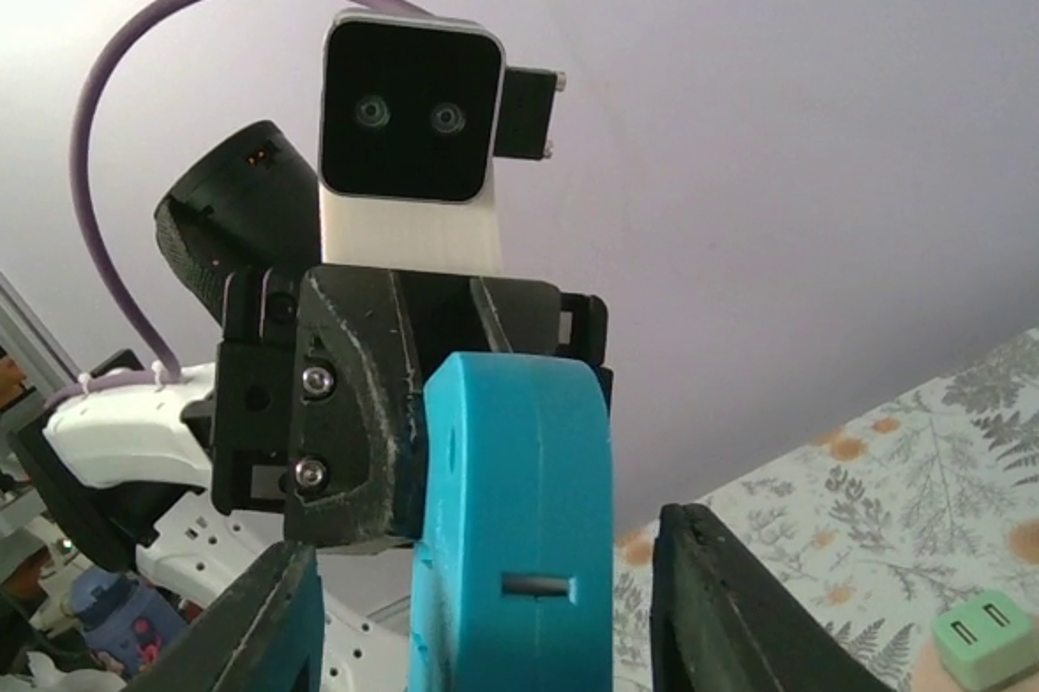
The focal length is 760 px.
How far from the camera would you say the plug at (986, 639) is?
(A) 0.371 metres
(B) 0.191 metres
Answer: (A)
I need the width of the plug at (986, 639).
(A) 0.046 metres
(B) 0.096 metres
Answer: (A)
